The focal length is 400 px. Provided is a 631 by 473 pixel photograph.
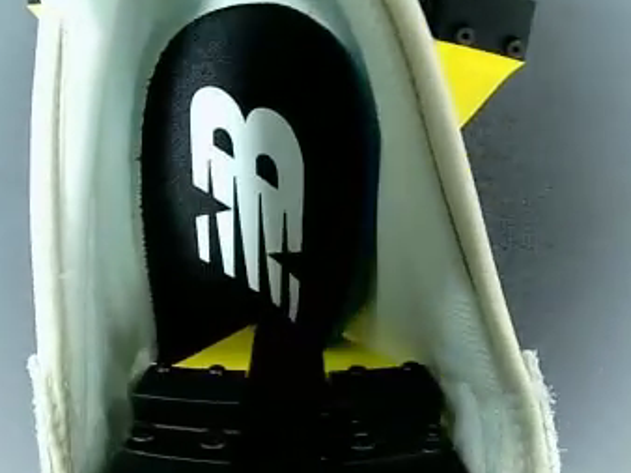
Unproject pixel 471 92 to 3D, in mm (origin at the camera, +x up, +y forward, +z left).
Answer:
(29, 74, -33)

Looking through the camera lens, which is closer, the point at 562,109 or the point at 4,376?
the point at 562,109

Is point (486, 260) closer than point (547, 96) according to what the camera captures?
Yes

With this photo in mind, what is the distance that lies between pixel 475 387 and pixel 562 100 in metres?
0.12

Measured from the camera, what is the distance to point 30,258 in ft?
0.46

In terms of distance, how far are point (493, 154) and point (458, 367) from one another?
8.6cm

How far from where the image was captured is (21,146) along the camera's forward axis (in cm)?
13.5

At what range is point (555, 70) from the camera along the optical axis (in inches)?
4.99

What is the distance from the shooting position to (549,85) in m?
0.13

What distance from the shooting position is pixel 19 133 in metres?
0.14

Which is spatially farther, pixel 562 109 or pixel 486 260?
pixel 562 109

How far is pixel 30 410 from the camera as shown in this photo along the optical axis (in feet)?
0.50

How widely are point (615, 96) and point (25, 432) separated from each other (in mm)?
334

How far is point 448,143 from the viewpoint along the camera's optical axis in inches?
2.22

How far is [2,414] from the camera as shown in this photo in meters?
0.15

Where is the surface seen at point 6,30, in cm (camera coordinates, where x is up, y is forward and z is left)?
(9.4, 12.8, 15.1)
